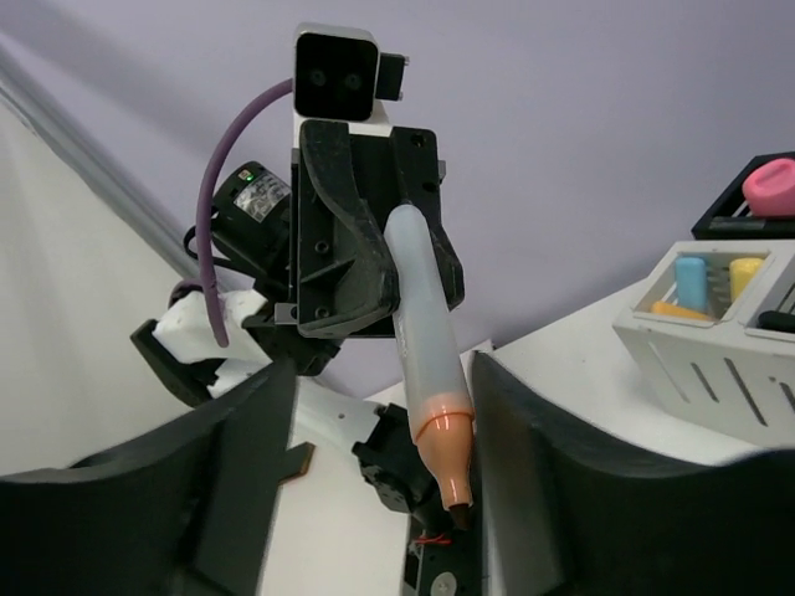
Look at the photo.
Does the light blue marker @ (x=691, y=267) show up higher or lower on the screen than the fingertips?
higher
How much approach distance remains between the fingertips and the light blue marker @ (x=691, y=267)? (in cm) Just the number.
19.9
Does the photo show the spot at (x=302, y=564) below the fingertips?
yes
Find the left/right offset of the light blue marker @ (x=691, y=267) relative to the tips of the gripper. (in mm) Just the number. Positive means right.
248
